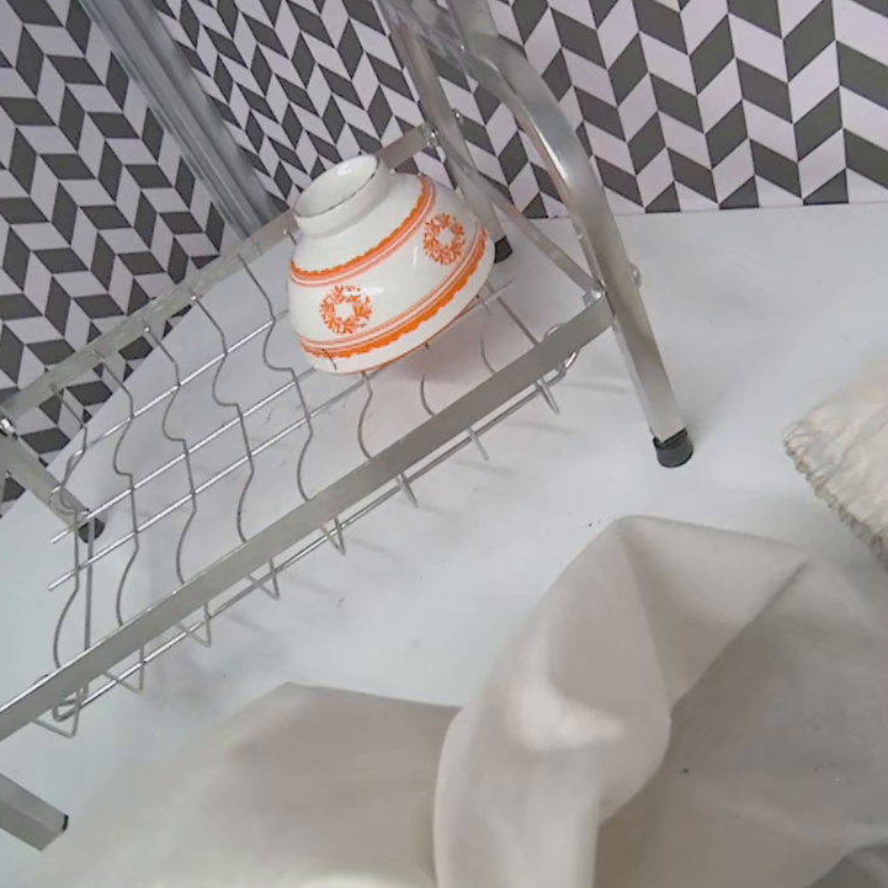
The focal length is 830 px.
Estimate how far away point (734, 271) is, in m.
0.424
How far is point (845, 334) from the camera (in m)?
0.366
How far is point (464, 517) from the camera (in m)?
0.387
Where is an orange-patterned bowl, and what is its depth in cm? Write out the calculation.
Pixel: (386, 288)
Opposite edges: (293, 331), (450, 191)
Span in the image = sqrt((450 - 293)**2 + (331 - 191)**2) = 210 px
Physical span ~ 10.6 cm
Distance from the camera = focal length * physical span / span in the image = 830 * 10.6 / 210 = 41.9 cm
